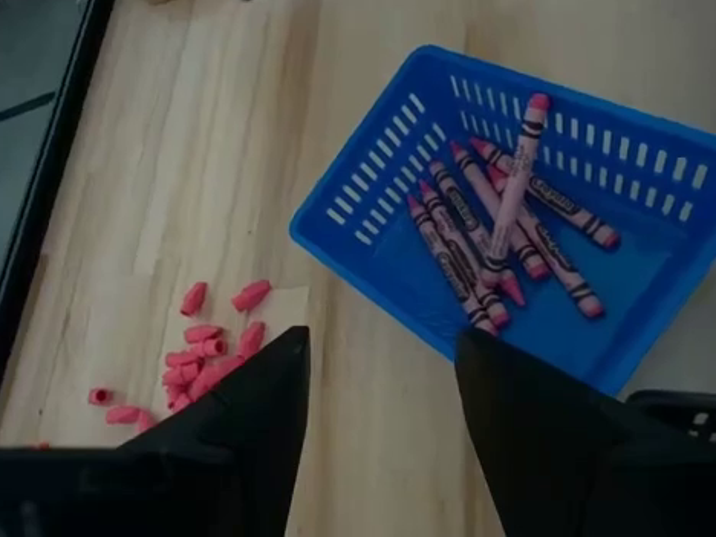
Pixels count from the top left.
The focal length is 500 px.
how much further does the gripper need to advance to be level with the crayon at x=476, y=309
4.5 in in the pointing direction.
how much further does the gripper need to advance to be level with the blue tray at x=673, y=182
3.6 in in the pointing direction.
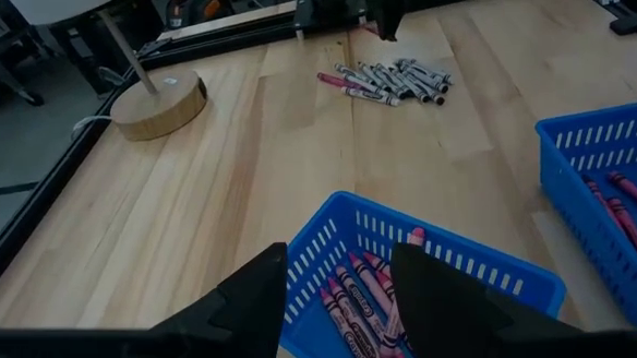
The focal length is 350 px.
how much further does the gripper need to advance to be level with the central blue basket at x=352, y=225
6.0 in in the pointing direction.
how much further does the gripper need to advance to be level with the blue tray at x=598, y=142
6.9 in in the pointing direction.
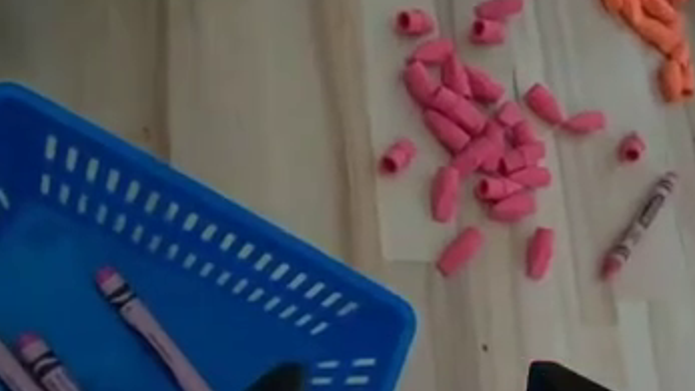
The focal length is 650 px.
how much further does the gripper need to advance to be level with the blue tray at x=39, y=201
5.1 in in the pointing direction.
